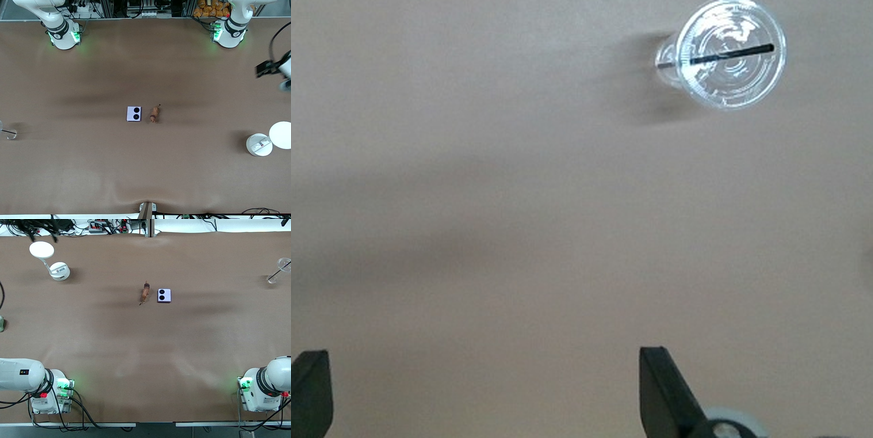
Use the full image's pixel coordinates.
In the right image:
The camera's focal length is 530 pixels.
jaw alignment to the cup near <731, 54>: Right: 8 inches, up: 5 inches
forward distance from the jaw tips along the approach axis to the cup near <731, 54>: 12 inches
